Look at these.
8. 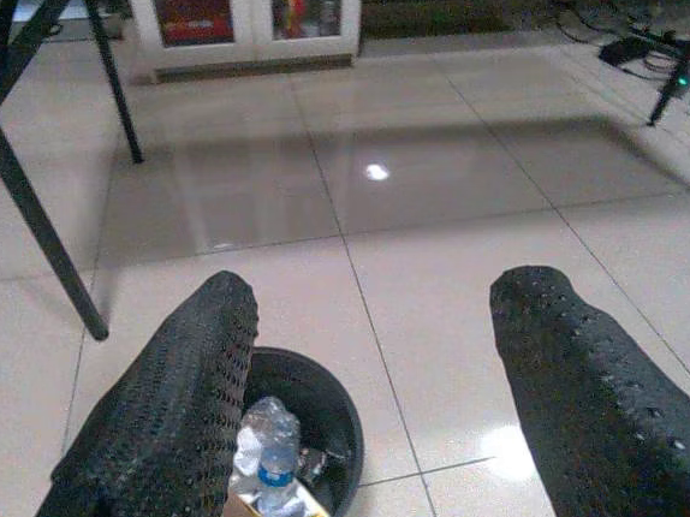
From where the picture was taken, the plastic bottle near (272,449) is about 66.0cm away.
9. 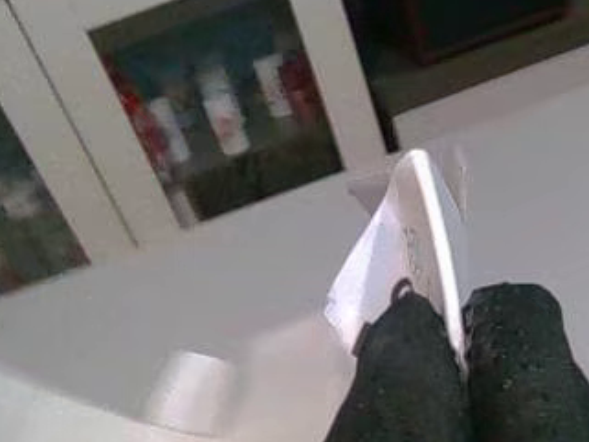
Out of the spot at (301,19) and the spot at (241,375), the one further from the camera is the spot at (301,19).
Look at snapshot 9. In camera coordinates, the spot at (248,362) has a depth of 39.1cm.
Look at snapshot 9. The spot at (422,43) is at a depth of 106.2cm.
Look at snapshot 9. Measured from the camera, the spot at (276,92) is 109.6cm away.
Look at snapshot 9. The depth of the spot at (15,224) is 111.4cm.
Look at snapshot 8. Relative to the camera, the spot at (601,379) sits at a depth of 6.6cm.
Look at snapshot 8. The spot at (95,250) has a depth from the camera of 107.9cm.
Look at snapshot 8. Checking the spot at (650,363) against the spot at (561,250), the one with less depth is the spot at (650,363).
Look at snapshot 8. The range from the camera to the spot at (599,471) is 6.6cm.
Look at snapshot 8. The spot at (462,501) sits 76.6cm from the camera.
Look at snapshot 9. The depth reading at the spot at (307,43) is 98.7cm.
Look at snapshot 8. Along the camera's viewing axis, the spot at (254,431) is 66.7cm out.
